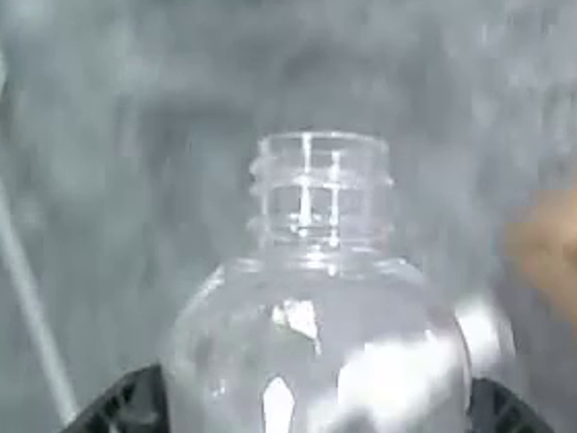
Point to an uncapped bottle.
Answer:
(310,256)

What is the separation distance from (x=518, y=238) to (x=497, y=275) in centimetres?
1.3

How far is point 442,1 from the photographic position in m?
0.251

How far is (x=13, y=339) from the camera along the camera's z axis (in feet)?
0.802

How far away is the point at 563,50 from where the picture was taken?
251mm

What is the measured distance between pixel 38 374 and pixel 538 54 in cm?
15.7

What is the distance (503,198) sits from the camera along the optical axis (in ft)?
0.813

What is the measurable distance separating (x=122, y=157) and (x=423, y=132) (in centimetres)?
8.0

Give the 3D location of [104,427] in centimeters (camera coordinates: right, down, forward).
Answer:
(-2.3, 2.6, 11.6)

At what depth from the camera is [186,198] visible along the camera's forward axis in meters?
0.247

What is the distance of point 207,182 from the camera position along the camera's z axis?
0.810 ft

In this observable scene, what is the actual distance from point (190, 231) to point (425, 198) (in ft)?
0.207

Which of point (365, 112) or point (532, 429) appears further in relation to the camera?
point (365, 112)

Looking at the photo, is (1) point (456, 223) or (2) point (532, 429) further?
(1) point (456, 223)

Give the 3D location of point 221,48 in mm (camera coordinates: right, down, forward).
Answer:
(-17, -44, 249)

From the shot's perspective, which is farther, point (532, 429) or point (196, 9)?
point (196, 9)

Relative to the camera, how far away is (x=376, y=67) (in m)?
0.249

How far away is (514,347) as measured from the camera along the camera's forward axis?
9.69 inches
